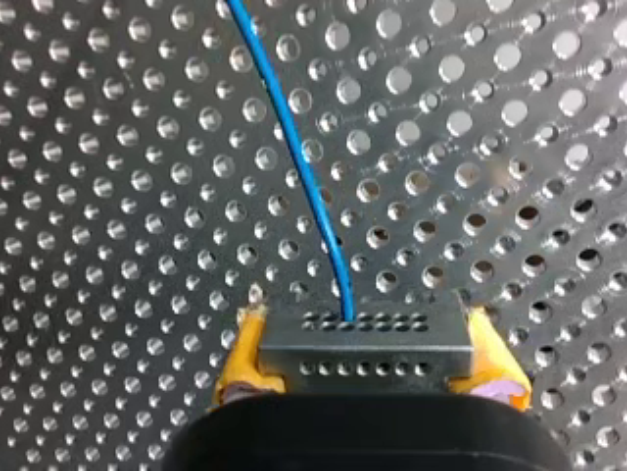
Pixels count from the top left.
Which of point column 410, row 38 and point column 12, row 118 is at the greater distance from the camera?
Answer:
point column 12, row 118
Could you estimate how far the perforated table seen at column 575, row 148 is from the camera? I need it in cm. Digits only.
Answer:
21.1
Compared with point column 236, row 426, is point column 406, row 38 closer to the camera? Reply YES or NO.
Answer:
NO.
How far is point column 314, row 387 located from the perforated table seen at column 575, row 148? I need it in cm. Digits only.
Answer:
14.8
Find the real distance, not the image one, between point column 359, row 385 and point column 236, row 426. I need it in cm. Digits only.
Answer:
3.8
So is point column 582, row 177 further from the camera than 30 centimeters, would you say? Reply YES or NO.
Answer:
NO.
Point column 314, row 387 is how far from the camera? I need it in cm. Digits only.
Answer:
11.6
